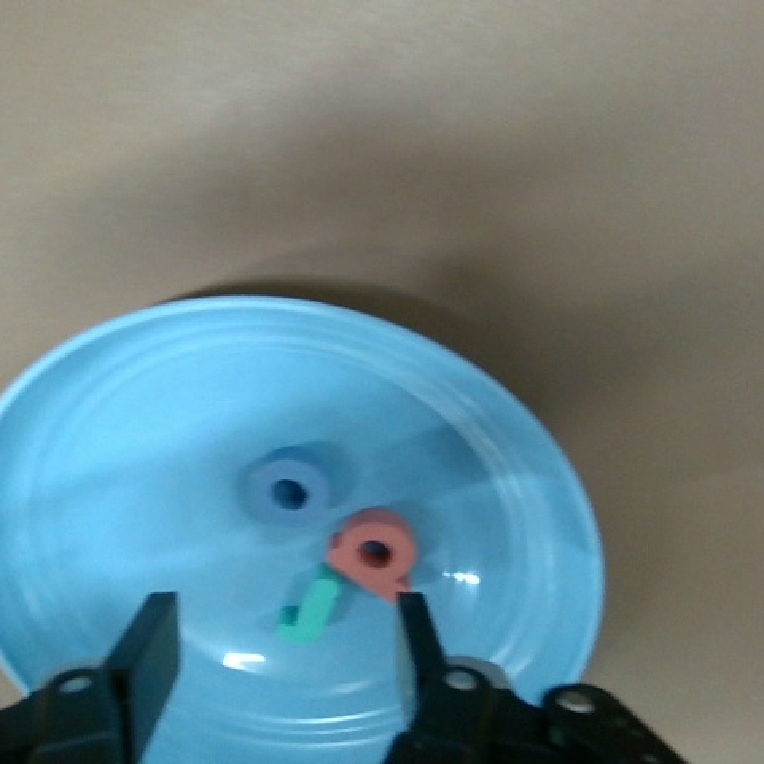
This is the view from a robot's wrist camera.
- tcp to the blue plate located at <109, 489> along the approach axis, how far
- 0.036 m ahead.
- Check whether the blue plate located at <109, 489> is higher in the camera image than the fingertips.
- Yes.
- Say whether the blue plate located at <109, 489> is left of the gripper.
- Yes
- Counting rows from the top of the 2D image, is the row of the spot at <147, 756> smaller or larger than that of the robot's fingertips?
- The row number is larger for the spot at <147, 756>.
